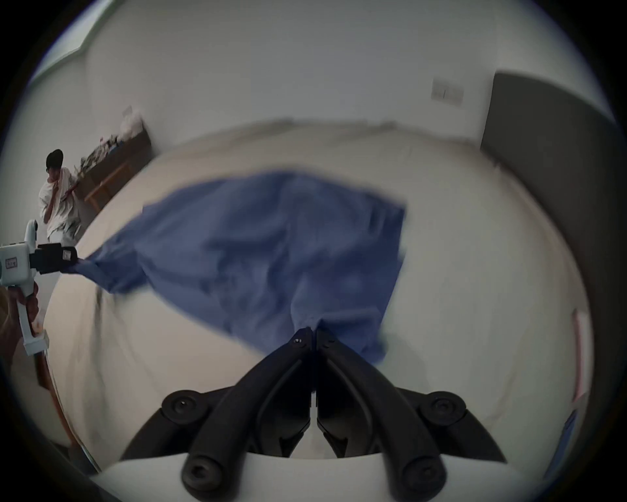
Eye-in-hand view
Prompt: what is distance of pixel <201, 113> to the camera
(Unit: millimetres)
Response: 792 mm

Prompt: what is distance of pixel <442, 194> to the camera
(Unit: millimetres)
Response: 274 mm

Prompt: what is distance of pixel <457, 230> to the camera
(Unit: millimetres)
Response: 220 mm

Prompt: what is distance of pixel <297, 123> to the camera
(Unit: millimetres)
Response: 624 mm

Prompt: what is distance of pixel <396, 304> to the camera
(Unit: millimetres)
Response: 169 mm

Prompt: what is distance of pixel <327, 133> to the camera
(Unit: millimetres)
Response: 501 mm

